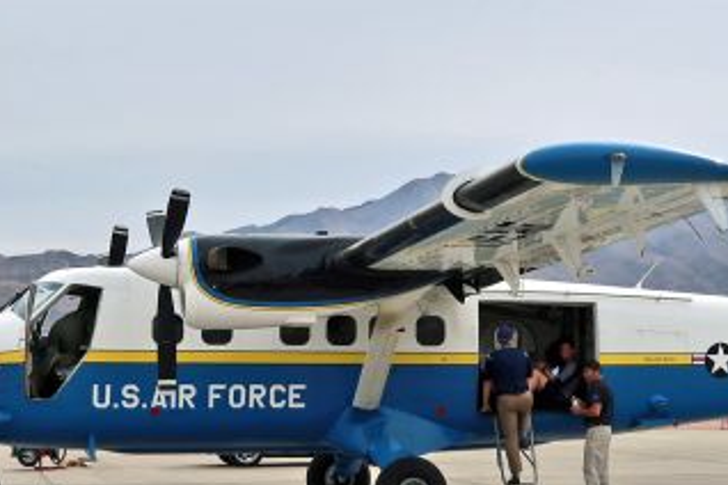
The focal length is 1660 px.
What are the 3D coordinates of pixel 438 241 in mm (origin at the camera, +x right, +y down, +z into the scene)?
(726, -11, 16196)

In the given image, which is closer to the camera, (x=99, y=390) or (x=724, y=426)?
(x=99, y=390)

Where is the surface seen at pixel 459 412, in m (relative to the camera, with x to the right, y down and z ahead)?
(1.07, 1.93, 18.66)

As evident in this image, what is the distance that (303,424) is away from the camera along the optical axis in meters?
18.4

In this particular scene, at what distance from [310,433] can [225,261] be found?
2480 millimetres

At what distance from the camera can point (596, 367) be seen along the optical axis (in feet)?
61.1

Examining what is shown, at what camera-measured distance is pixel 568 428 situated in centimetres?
1903

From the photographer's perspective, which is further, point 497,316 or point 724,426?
point 724,426

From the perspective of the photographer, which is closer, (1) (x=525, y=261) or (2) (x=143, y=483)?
(1) (x=525, y=261)

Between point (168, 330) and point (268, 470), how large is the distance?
10192 mm

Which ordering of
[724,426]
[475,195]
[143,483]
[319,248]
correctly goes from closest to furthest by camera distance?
1. [475,195]
2. [319,248]
3. [143,483]
4. [724,426]

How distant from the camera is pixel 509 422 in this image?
60.1ft

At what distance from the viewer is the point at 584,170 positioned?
529 inches

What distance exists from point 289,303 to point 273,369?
1.35m

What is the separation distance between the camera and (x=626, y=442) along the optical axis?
3698cm

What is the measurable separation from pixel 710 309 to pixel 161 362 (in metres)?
6.51

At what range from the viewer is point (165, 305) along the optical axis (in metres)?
18.0

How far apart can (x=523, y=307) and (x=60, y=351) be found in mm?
5421

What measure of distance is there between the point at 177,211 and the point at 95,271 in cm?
183

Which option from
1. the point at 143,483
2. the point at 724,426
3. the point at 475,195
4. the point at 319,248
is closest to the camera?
the point at 475,195

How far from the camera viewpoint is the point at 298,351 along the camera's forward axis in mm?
18387

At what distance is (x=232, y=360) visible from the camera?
18.2m

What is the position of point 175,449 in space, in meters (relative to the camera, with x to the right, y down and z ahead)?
(-2.10, 2.30, 18.46)
